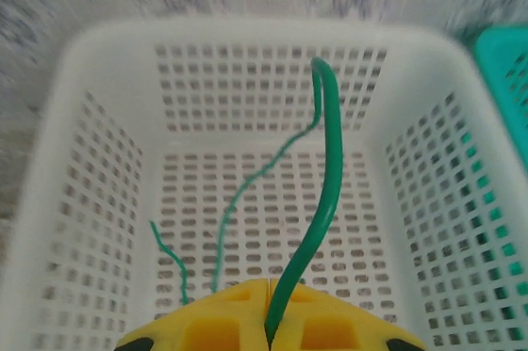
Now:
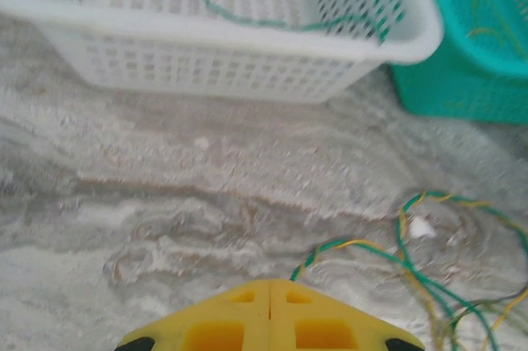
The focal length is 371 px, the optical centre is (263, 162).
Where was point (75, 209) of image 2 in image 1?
out of view
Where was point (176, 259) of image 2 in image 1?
out of view
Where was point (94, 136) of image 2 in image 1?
out of view
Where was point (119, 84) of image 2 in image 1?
out of view
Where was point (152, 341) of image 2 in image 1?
on the gripper
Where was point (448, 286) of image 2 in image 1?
out of view
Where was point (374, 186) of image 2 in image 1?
out of view
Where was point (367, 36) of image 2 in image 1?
out of view
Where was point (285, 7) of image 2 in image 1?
hidden
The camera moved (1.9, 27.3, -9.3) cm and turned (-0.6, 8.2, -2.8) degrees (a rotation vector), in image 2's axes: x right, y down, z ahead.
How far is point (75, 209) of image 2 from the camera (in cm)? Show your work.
Same point in image 1: out of view, so can't triangulate
Depth by eye ≈ 23.0 cm
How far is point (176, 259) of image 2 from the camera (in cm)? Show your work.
Same point in image 1: out of view, so can't triangulate
Depth by eye ≈ 23.0 cm
